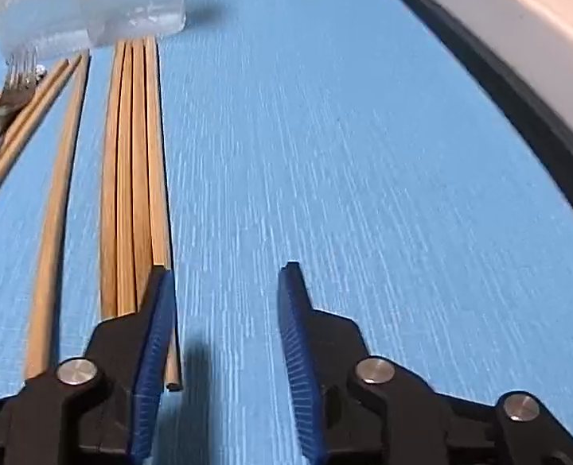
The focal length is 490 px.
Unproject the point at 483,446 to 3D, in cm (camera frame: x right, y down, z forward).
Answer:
(3.4, 3.7, 7.3)

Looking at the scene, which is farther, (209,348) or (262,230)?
(262,230)

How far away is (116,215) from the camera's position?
0.578 ft

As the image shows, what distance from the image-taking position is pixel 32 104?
0.792ft

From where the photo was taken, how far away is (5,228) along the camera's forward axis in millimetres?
175

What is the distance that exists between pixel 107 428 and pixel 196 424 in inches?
2.20

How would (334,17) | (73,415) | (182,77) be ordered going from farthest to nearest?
1. (334,17)
2. (182,77)
3. (73,415)

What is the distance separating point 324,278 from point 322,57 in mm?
159

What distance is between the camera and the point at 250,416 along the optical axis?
126 mm

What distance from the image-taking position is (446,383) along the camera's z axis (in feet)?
0.425

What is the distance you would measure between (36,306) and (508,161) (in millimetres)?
191

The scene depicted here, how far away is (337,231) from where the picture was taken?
0.173 metres

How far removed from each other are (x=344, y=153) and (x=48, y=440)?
0.166 meters

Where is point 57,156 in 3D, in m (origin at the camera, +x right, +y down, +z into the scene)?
(-0.104, -0.033, 0.204)

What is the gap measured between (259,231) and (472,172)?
91mm

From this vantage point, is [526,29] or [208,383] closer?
[208,383]

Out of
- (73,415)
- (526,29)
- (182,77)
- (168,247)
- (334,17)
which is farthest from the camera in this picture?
(334,17)

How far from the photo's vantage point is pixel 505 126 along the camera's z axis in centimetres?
21.3

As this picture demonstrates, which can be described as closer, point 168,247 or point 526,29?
point 168,247

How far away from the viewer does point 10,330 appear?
14.1cm

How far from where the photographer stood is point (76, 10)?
11.28 inches

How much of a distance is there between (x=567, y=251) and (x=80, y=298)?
172 millimetres

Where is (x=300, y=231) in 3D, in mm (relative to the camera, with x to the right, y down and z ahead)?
(5, 0, 173)
